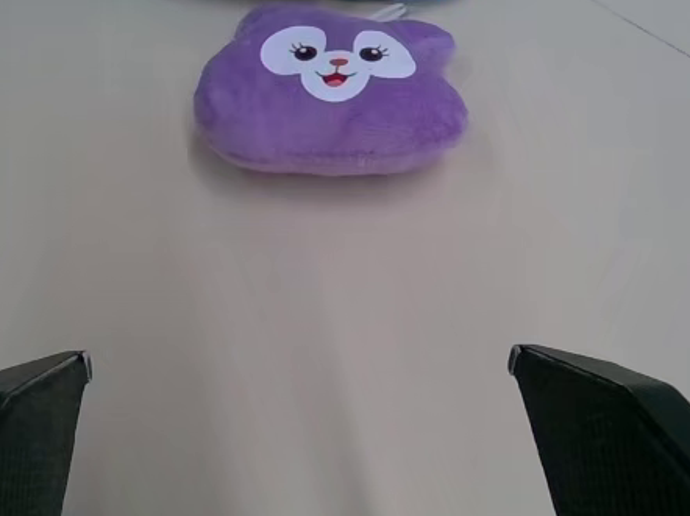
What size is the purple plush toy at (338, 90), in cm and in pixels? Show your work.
True size ≈ 9.6 cm
Opposite edges: (201, 82), (461, 99)
Size in the image = √((461 - 201)² + (99 - 82)²) = 261 px
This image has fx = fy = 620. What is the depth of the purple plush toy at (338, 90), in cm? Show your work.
Depth = focal length × true size / size in the image = 620 × 9.6 / 261 = 22.8 cm
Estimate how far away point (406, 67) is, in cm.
23.1
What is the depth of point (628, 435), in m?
0.071
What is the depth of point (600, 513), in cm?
7.6
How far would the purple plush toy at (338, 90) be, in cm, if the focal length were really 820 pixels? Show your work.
Depth = focal length × true size / size in the image = 820 × 9.6 / 261 = 30.2 cm
